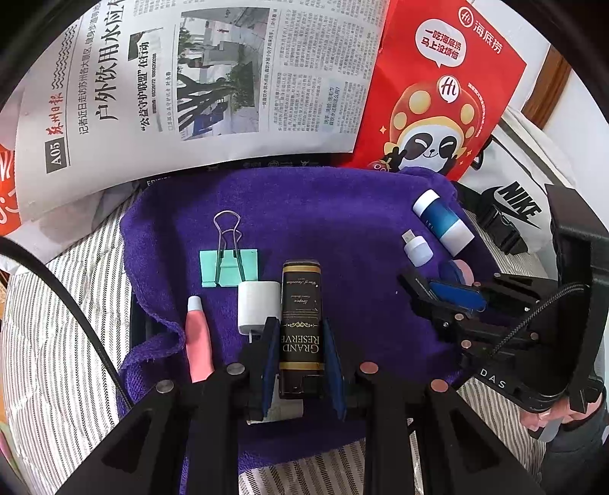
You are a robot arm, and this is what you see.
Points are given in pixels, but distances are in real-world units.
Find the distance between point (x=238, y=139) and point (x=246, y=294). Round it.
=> ~0.11 m
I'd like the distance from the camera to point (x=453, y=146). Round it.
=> ~0.23 m
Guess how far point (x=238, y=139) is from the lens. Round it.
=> ~0.15 m
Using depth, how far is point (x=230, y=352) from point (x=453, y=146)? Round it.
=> ~0.34 m
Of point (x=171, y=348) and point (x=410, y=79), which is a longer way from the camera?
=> point (x=410, y=79)
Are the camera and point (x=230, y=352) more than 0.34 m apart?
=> nope
